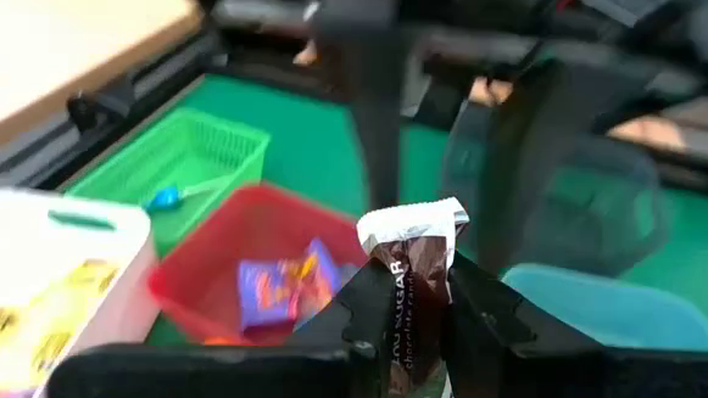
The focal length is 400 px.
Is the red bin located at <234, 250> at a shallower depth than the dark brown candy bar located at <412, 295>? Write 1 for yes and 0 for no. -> 0
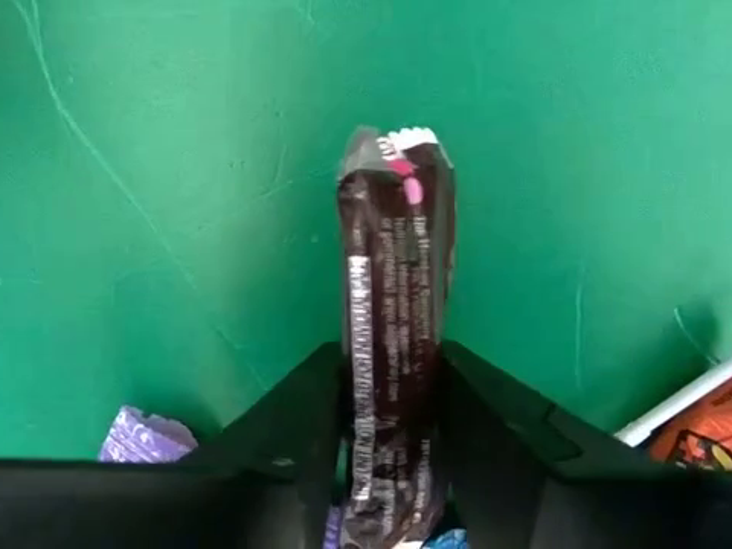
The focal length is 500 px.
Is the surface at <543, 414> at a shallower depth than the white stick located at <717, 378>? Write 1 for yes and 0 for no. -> 1
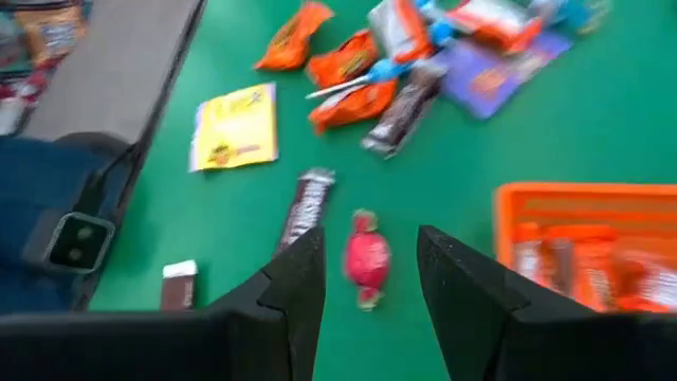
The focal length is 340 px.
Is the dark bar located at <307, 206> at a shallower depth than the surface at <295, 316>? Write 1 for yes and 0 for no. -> 0
